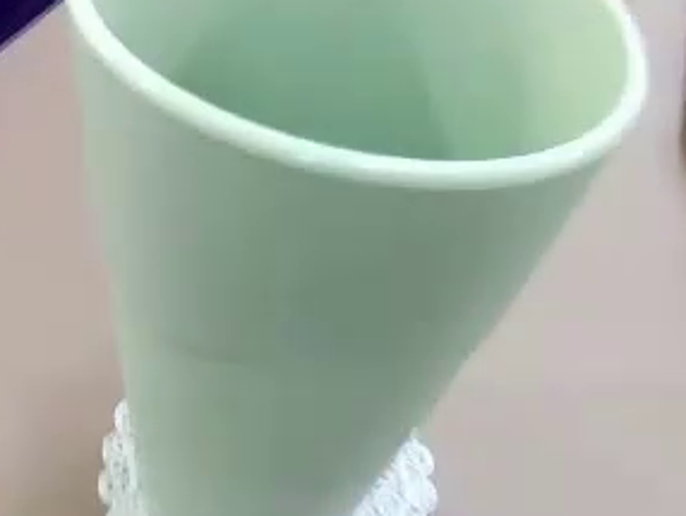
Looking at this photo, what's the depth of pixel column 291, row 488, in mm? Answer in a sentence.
The range from the camera to pixel column 291, row 488 is 168 millimetres.

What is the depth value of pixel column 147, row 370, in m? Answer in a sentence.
The estimated depth of pixel column 147, row 370 from the camera is 0.151 metres.

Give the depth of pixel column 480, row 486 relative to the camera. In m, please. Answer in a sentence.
Measured from the camera, pixel column 480, row 486 is 0.254 metres away.

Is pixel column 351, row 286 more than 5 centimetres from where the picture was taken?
yes

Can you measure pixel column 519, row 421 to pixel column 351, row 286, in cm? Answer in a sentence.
The 3D distance between pixel column 519, row 421 and pixel column 351, row 286 comes to 17.7 centimetres.

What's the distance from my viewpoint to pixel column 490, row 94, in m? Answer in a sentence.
The distance between the lens and pixel column 490, row 94 is 0.162 metres.

